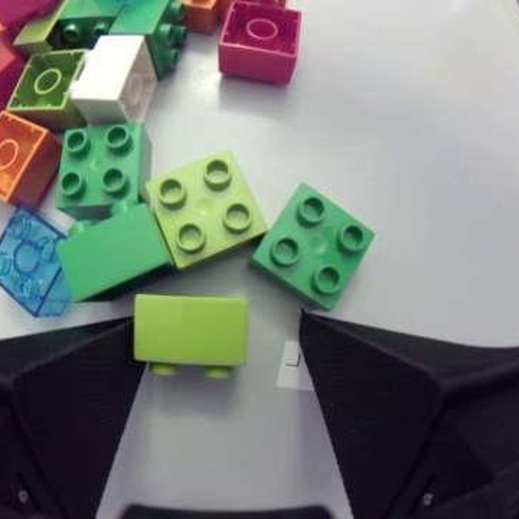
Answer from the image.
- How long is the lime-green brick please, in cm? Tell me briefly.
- The span of the lime-green brick along its longest direction is 3.0 cm.
